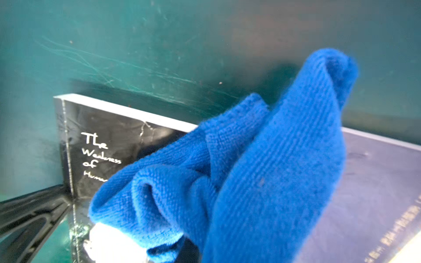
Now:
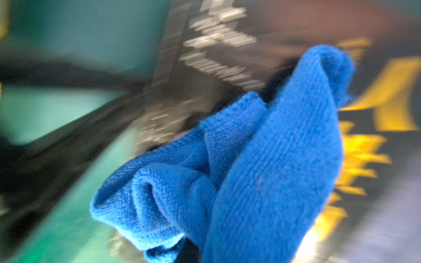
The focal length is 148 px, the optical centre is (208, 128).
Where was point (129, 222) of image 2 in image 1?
moved
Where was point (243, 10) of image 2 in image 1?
[105, 145]
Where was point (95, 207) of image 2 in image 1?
moved
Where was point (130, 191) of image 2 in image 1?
moved
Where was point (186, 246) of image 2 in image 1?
on the gripper
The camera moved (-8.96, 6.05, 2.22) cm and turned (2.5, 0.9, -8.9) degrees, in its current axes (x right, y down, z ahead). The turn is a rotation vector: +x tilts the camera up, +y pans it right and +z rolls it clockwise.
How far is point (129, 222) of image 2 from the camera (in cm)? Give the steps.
Match in image 1: it moved, so can't triangulate
Depth by eye: about 8.4 cm
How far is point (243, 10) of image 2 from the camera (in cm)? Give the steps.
Match in image 1: (105, 145)
Lens distortion: small, but non-square pixels can throw off triangulation
Depth by eye: about 7.5 cm
